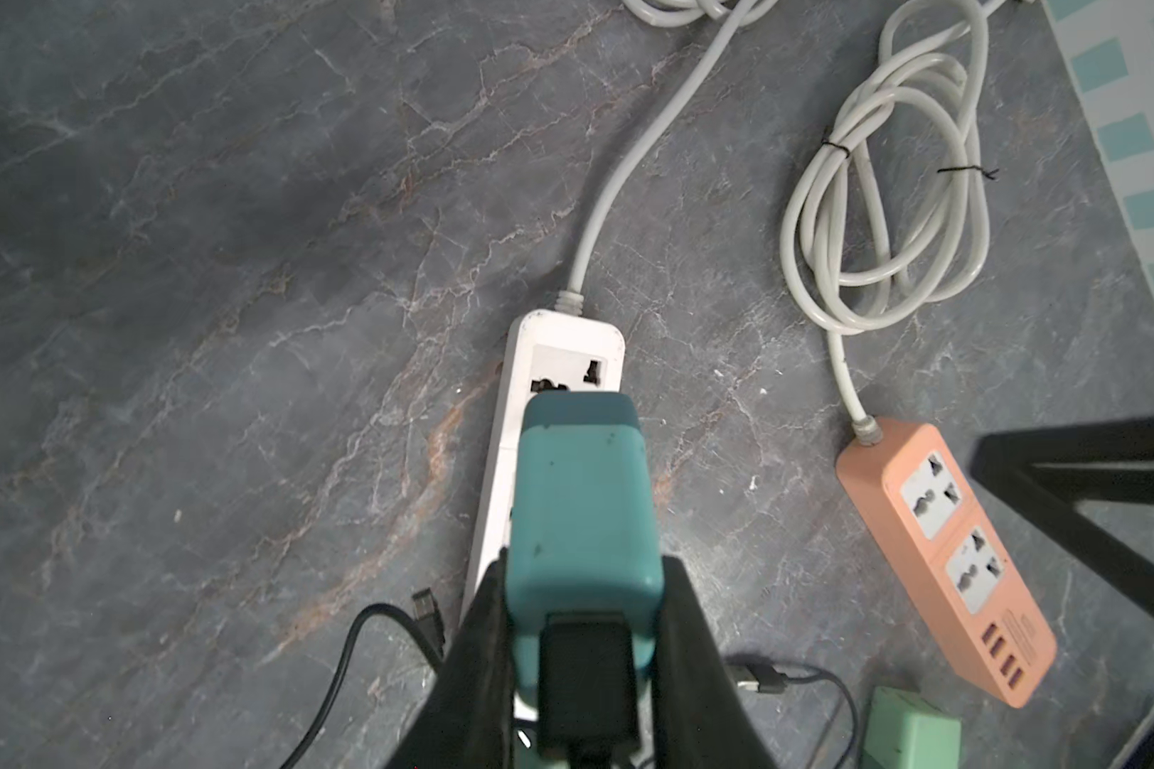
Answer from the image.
The span of the adapter seen at <901, 477> from edge to edge is 0.06 metres.
Comparing the adapter seen at <901, 477> and the white power strip, the more distant object is the adapter.
The physical length of the adapter seen at <901, 477> comes to roughly 0.16 metres.
The teal charger seen at <584, 560> and the adapter seen at <901, 477> are 0.25 metres apart.
